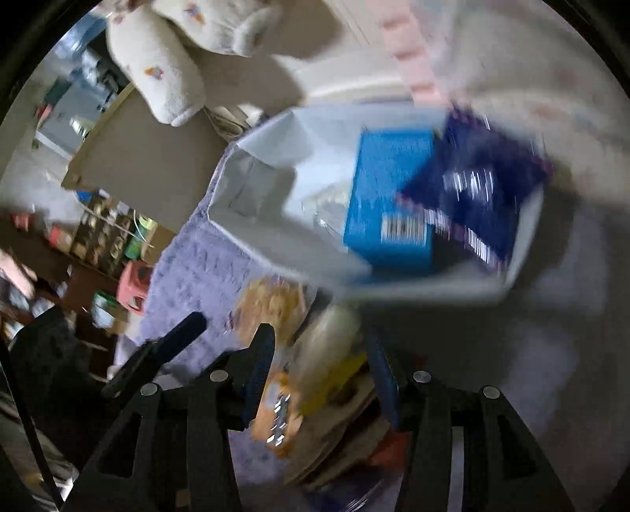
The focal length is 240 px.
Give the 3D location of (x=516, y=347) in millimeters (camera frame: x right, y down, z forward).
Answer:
(159, 65, 142)

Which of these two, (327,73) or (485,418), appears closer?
(485,418)

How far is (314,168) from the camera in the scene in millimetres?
312

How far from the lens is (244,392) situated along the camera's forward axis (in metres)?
0.071

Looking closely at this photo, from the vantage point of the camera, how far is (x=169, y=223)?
0.589 m

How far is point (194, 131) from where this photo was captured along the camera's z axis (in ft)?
1.748

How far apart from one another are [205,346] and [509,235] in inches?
15.66

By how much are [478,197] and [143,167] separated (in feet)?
2.291

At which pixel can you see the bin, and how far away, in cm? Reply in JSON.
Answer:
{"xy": [267, 157], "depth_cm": 29.4}

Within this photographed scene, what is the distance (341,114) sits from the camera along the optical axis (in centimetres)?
19.3

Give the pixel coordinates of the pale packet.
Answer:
(326, 342)

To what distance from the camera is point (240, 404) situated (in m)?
0.069

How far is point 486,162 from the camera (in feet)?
0.331

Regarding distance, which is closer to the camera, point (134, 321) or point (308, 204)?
point (308, 204)

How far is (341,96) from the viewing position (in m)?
0.364

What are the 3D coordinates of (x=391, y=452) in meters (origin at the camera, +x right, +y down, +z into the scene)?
(0.060, 0.156, 0.156)

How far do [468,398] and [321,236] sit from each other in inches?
9.61

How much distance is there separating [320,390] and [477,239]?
0.162 metres

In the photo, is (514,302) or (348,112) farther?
(348,112)
